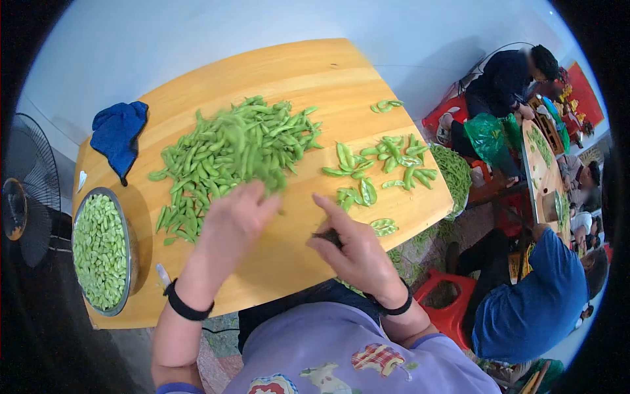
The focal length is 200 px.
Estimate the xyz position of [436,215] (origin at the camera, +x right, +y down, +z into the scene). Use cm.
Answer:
(25.9, 4.0, 35.8)

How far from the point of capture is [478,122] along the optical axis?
786 millimetres

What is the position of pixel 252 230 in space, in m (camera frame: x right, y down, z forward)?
(-0.060, 0.034, 0.198)

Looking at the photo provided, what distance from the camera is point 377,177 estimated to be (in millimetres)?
362

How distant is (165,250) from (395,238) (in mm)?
421

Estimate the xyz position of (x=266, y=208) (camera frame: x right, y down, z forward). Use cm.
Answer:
(-5.0, 1.3, 22.0)

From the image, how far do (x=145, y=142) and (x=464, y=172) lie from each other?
134.9 cm

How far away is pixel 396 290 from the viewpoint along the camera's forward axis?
0.214 metres

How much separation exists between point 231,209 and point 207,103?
32.8 centimetres

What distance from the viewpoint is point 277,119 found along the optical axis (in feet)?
1.127

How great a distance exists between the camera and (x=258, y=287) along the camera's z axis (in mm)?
294

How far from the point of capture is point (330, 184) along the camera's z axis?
0.355m

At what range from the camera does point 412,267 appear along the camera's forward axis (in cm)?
104.4

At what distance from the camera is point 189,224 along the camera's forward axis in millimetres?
298

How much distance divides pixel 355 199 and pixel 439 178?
0.217 meters

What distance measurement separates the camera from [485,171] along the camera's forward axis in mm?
1226

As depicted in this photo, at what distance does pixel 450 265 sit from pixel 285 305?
1.238m
